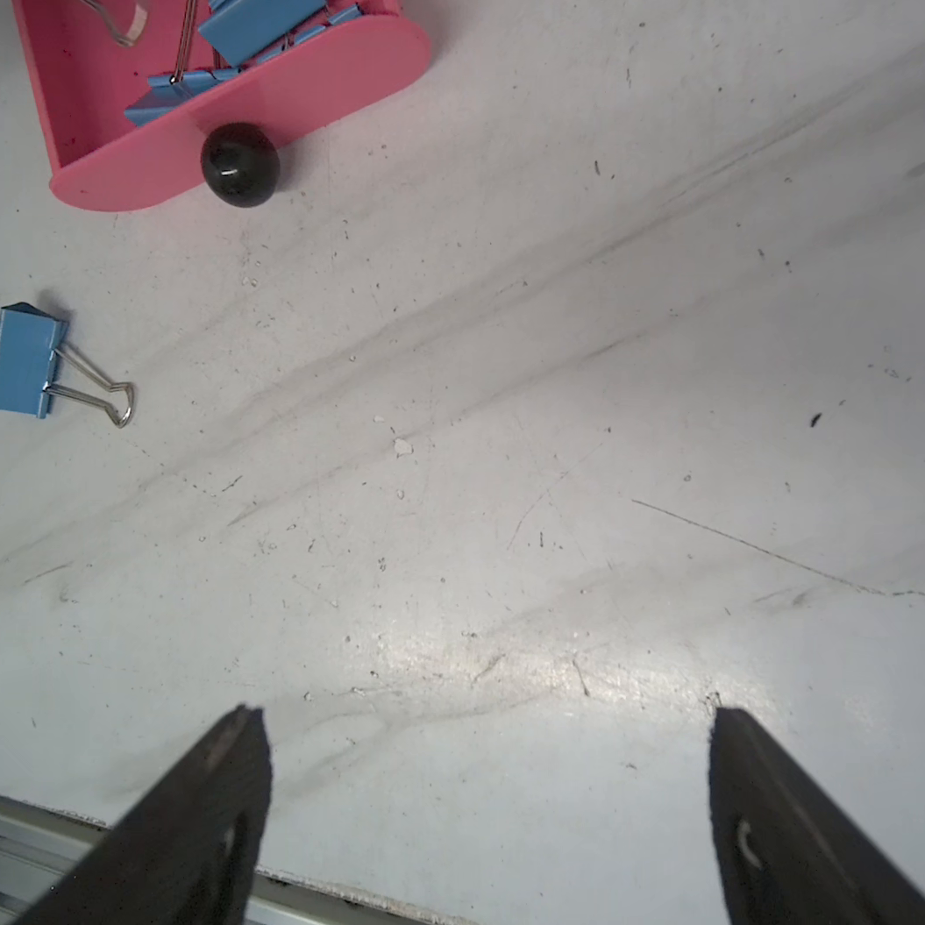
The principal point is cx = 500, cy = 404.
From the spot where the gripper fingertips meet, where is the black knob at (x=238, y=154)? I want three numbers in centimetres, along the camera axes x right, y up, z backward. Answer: -10.0, 14.3, -13.8
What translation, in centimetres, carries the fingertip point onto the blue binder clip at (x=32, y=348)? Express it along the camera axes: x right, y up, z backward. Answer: -23.0, 7.7, -20.1
